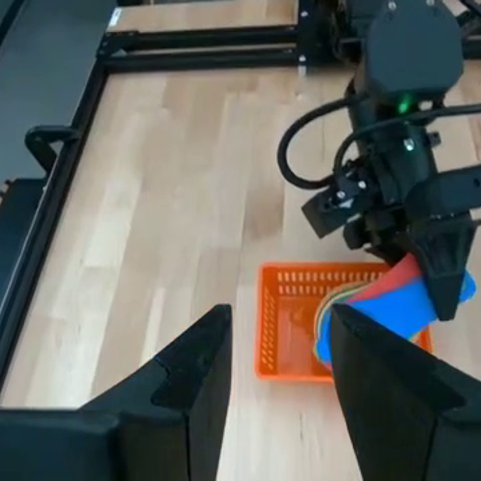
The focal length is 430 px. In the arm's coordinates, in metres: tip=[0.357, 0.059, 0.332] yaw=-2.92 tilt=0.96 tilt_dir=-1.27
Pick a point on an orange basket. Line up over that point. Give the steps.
Orange basket: at (295, 285)
Spot straight below the gripper: (295, 479)
Offset right in the image ≈ 0.014 m
Offset up in the image ≈ 0.171 m
Image right, in the arm's axes = (cos(yaw), sin(yaw)) = (cos(-2.92), sin(-2.92)) = (-0.976, -0.220)
Image up, in the arm's axes = (-sin(yaw), cos(yaw)) = (0.220, -0.976)
Move = offset right × image right + offset up × image up = 0.014 × (-0.976, -0.220) + 0.171 × (0.220, -0.976) = (0.024, -0.170) m
Target = tip + move = (0.357, 0.059) + (0.024, -0.170) = (0.381, -0.111) m
Length of the move = √(0.024² + (-0.170)²) = 0.172 m
Lined up before moving (within 0.02 m)? 0.172 ≥ 0.02, so no
